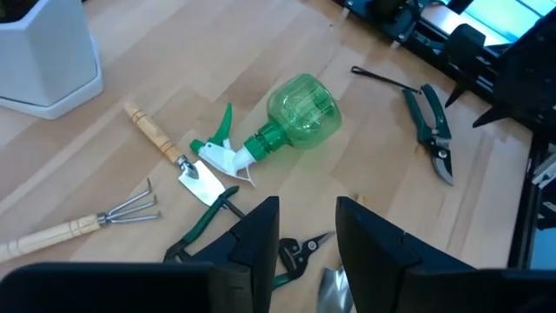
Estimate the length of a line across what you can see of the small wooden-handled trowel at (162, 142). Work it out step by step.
True size ≈ 15.5 cm
Opposite edges: (124, 104), (217, 197)
Size in the image = √((217 - 124)² + (197 - 104)²) = 132 px
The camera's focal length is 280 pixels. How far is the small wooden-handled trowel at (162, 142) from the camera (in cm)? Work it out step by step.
Distance from the camera = focal length · true size / size in the image = 280 · 15.5 / 132 = 32.9 cm
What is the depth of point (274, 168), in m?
0.371
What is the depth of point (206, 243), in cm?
31.8
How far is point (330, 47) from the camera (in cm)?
47.3
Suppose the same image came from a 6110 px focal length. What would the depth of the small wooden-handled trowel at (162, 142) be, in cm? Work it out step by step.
Distance from the camera = focal length · true size / size in the image = 6110 · 15.5 / 132 = 717.5 cm
